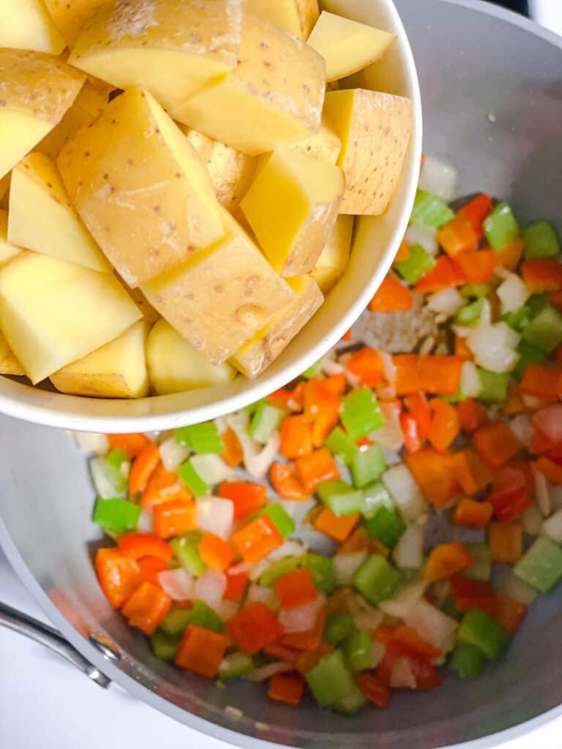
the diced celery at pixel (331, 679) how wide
0.016 meters

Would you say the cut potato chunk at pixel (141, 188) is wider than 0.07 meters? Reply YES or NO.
NO

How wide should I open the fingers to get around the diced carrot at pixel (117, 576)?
0.014 meters

